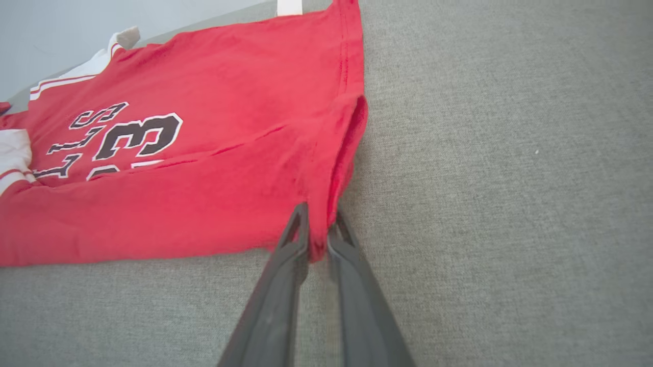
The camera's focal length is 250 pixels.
Query: How far is the spot at pixel (570, 306) from me, looking through this camera?
Result: The camera's distance to the spot at pixel (570, 306) comes out to 3.9 inches.
Query: Given the spot at pixel (135, 351) and the spot at pixel (298, 64), return the one closer to the camera.
Result: Between the spot at pixel (298, 64) and the spot at pixel (135, 351), the nearer to the camera turns out to be the spot at pixel (135, 351).
Query: Looking at this photo, is the spot at pixel (569, 327) or the spot at pixel (489, 47) farther from where the picture was taken?
Result: Of the spot at pixel (569, 327) and the spot at pixel (489, 47), the one with the larger depth is the spot at pixel (489, 47).
Query: I want to know how far the spot at pixel (67, 344) is from the camera.
Result: From the viewpoint of this photo, the spot at pixel (67, 344) is 5.7 inches away.
Query: the depth at the spot at pixel (587, 192)?
Result: Relative to the camera, the spot at pixel (587, 192) sits at a depth of 4.5 inches.
Query: How distant is the spot at pixel (298, 64) from the spot at pixel (135, 351)?
Result: In the real scene, the spot at pixel (135, 351) and the spot at pixel (298, 64) are separated by 8.9 inches, point to point.
